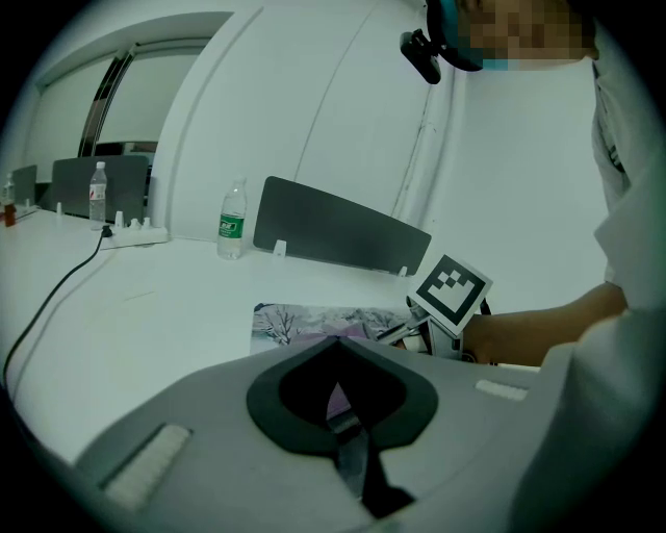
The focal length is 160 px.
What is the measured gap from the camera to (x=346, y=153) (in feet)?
1.90

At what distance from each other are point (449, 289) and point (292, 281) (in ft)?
1.14

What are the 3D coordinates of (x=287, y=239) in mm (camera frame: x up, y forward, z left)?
(78, 519, 163)

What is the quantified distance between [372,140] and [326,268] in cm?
60.3

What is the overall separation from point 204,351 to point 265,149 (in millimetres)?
623

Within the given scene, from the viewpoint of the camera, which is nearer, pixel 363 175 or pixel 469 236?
pixel 363 175

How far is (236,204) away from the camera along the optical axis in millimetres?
347

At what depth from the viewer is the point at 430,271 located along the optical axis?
0.14 meters

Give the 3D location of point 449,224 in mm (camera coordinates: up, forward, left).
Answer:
(215, 753, -633)

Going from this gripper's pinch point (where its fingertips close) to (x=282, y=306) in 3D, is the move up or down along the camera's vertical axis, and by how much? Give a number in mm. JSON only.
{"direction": "down", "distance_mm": 31}

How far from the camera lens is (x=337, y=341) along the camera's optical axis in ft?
0.33

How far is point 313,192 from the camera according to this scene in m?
0.48

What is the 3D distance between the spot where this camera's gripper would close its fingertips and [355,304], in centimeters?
28.0

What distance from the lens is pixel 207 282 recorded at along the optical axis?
26.7cm

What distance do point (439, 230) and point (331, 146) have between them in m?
0.70

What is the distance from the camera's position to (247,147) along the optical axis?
1.457ft

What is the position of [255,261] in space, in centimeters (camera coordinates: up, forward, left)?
(0.3, 43.3, 23.6)

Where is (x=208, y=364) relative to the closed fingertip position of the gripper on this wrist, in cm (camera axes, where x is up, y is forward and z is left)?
(-6.6, 2.3, 15.5)

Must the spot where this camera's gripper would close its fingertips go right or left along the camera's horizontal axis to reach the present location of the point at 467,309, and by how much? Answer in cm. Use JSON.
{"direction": "right", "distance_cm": 11.0}

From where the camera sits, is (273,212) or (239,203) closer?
(239,203)

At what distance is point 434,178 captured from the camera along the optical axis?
2.471ft

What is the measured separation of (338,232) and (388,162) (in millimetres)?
448

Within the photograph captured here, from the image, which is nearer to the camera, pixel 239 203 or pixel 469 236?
pixel 239 203

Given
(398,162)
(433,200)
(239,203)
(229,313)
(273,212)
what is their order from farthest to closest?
1. (433,200)
2. (398,162)
3. (273,212)
4. (239,203)
5. (229,313)

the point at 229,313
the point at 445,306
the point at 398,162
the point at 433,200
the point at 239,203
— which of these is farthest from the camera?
the point at 433,200

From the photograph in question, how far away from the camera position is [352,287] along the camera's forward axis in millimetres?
472

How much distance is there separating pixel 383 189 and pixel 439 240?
433mm
